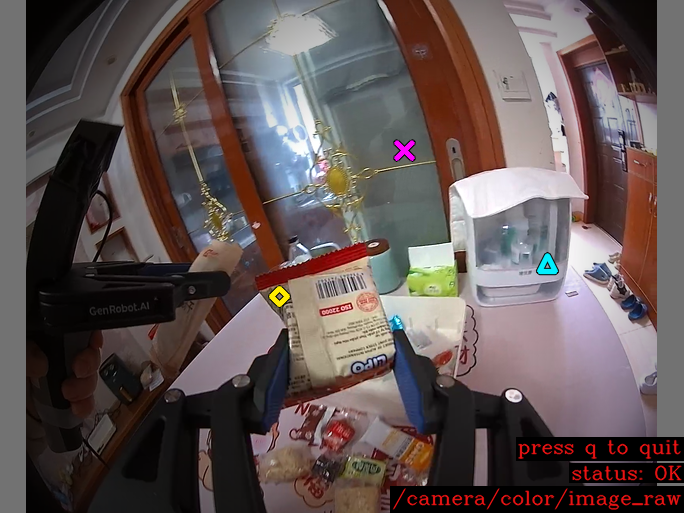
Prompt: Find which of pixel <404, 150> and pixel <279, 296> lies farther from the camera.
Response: pixel <404, 150>

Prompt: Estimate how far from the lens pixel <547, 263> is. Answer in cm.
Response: 37.8

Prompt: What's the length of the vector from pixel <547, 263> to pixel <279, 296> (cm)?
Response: 53.7

